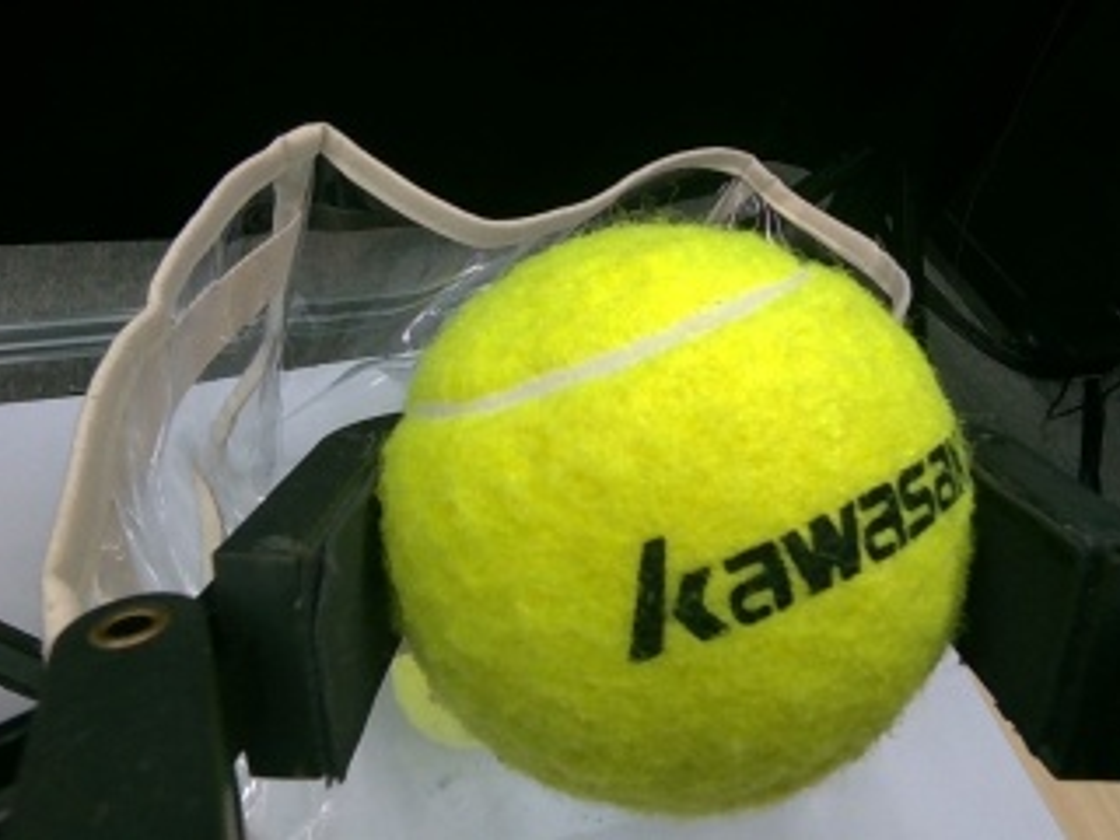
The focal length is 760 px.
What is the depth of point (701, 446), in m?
0.07
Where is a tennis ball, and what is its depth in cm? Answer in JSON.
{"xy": [677, 491], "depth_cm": 6.6}
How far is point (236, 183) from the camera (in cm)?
21.5
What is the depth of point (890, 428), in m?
0.07
